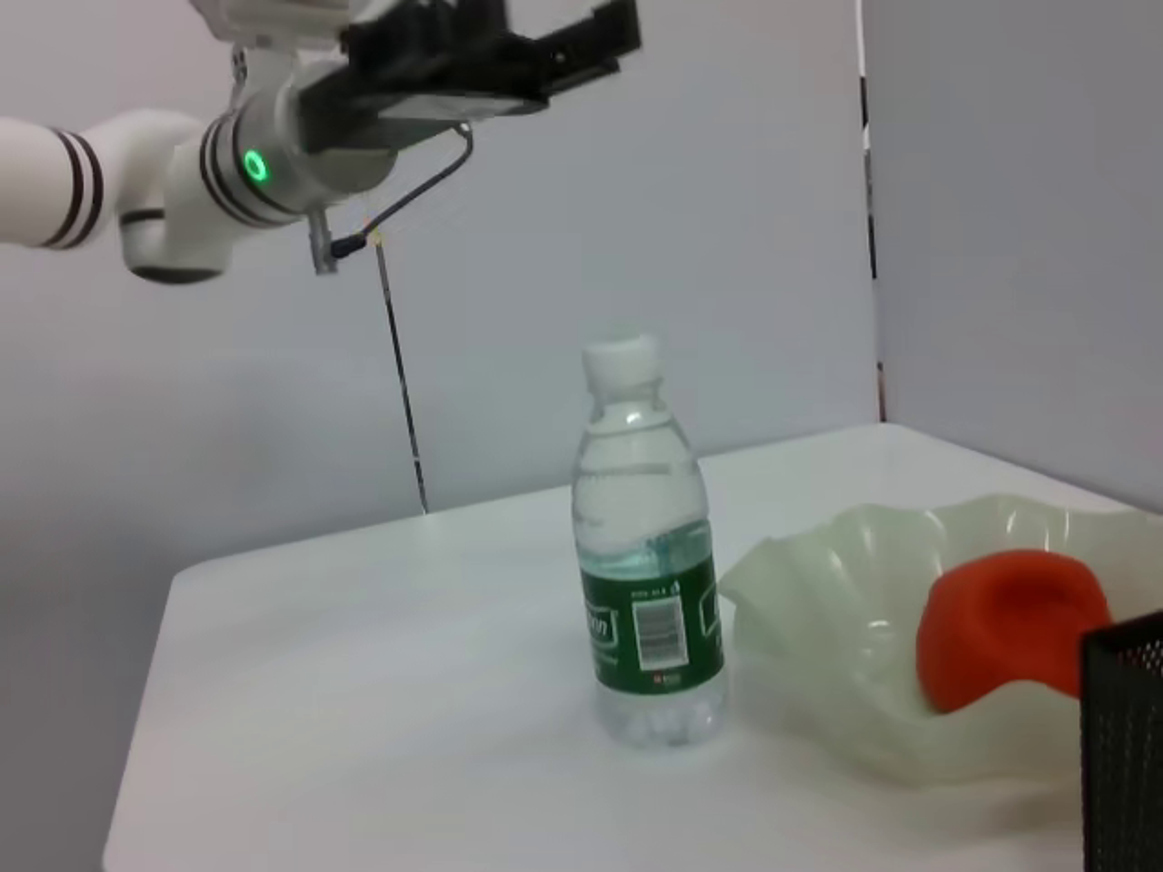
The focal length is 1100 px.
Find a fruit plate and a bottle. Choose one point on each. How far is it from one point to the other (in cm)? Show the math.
Fruit plate: at (829, 600), depth ≈ 55.0 cm
Bottle: at (640, 491), depth ≈ 46.1 cm
Difference across the image ≈ 11.4 cm
Depth difference = 55.0 - 46.1 = 8.9 cm
Total distance = √(difference across the image² + depth difference²) = √(11.4² + 8.9²) = 14.5 cm
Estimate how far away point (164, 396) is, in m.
0.83
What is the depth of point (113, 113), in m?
0.78
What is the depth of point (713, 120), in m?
0.87
